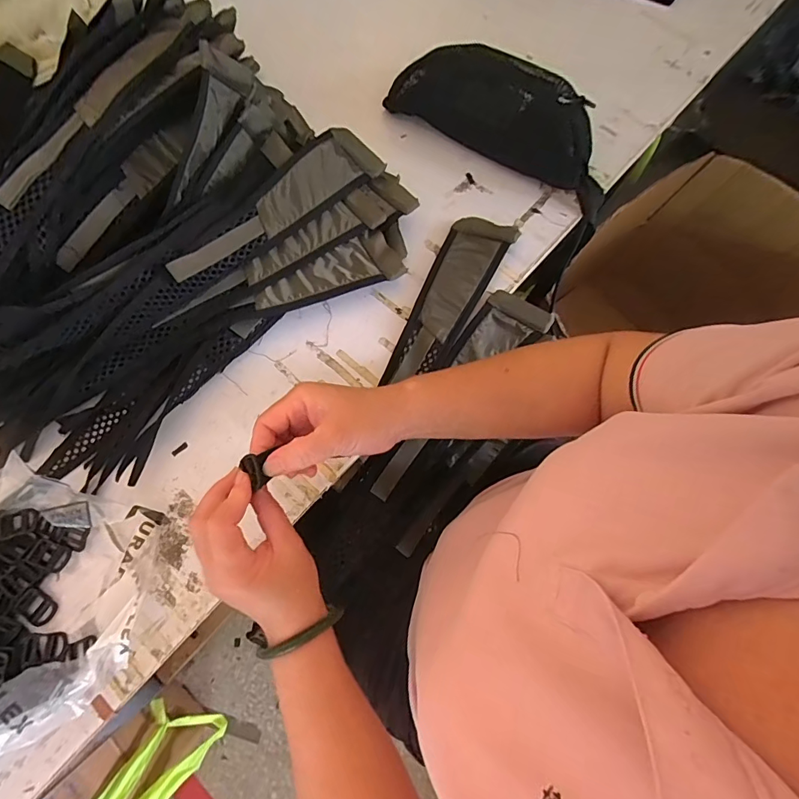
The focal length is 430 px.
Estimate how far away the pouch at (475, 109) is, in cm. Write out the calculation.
Opposite edges: (393, 80), (588, 172)
True span ≈ 29.7 cm
Apparent span = √((588 - 393)² + (172 - 80)²) = 216 px
Distance = focal length · true span / apparent span = 430 · 29.7 / 216 = 59.1 cm
